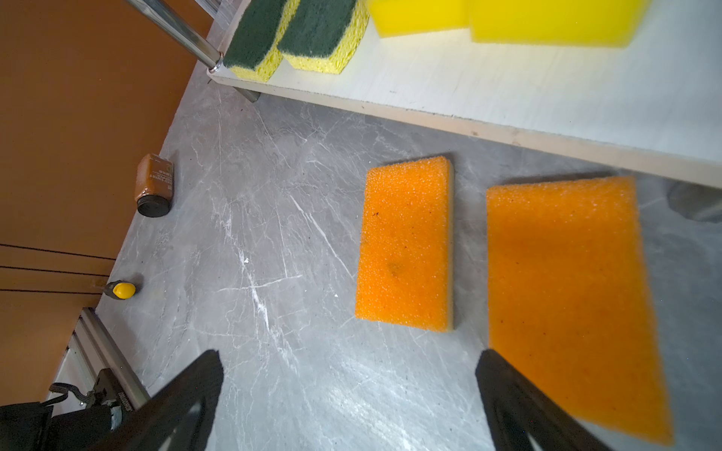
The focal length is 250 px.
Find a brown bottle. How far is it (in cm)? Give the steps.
Location: (154, 182)
Edge pixels: (151, 216), (157, 155)
Apparent size = √((157 - 151)² + (216 - 155)²) = 61 px
Physical size ≈ 10.9 cm
Depth = focal length × physical size / apparent size = 250 × 10.9 / 61 = 44.7 cm
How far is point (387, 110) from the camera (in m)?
0.177
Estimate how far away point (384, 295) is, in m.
0.183
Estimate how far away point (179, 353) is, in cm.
32.3
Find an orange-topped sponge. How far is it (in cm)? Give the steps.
Location: (404, 285)
Edge pixels: (404, 163), (404, 324)
Apparent size = 324 - 163 = 161 px
Physical size ≈ 11.3 cm
Depth = focal length × physical size / apparent size = 250 × 11.3 / 161 = 17.5 cm
